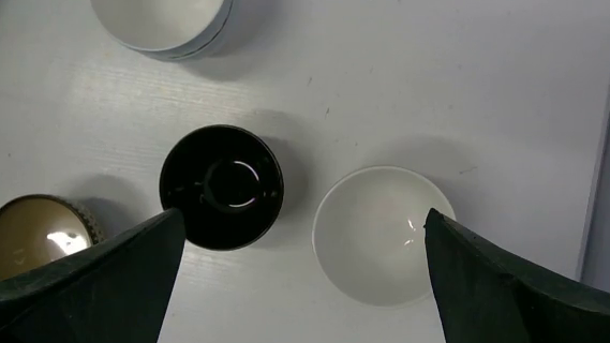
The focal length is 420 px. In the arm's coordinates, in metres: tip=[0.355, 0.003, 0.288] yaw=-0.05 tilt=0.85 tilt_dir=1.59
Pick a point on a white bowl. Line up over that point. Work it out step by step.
White bowl: pixel (369, 232)
Where the gripper would land: (332, 184)
Error right in the image ≈ 0.031 m
Error up in the image ≈ -0.047 m
Image right, in the arm's axes = (cos(yaw), sin(yaw)) = (cos(-0.05), sin(-0.05)) = (0.999, -0.050)
Image up, in the arm's axes = (-sin(yaw), cos(yaw)) = (0.050, 0.999)
Move = error right × image right + error up × image up = 0.031 × (0.999, -0.050) + (-0.047) × (0.050, 0.999) = (0.029, -0.049) m
Goal = tip + move = (0.355, 0.003) + (0.029, -0.049) = (0.384, -0.046) m
Length of the move = √(0.029² + (-0.049)²) = 0.057 m
Lined up to begin with (within 0.02 m)? 0.057 ≥ 0.02, so no
